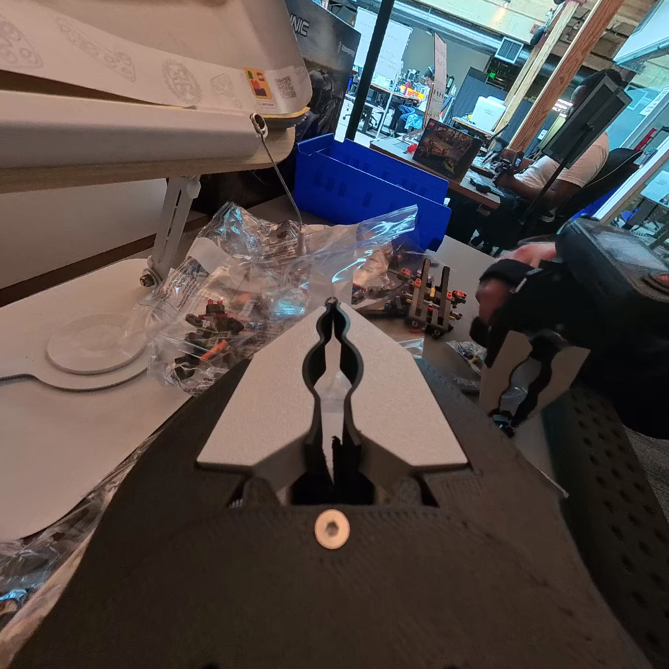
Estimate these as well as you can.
(1) How far is it from the open instruction booklet at (144,54) over to the blue bin at (362,181)? (Unit: cm) A rough figure will do. Digits only.
Solution: 39
(2) How far is it from the white stand at (170,231) over to the spot at (303,299)? (Unit: cm) A rough figure will do. Digits only.
Solution: 13
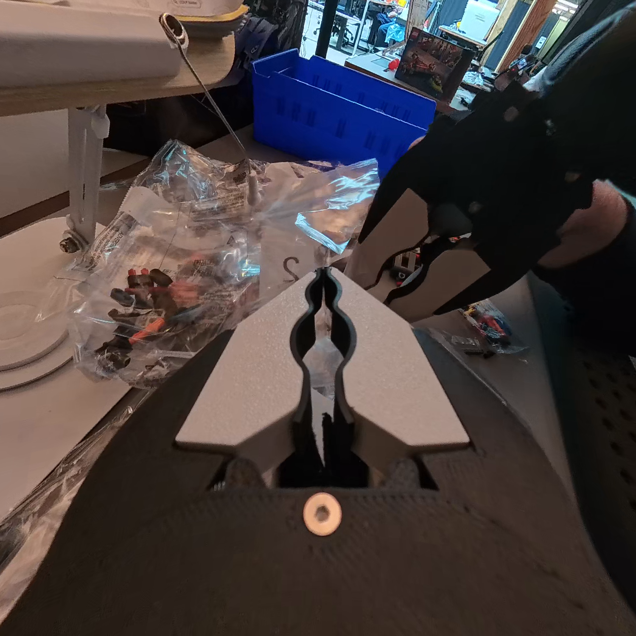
(3) How far is it from the spot at (367,456) over to the spot at (604,476)? (Unit: cm) A rough figure will do. Digits only.
Solution: 27
(4) How far is it from the spot at (577,267) over to the spot at (179,120)? (Unit: cm) A rough figure will do. Digits only.
Solution: 46
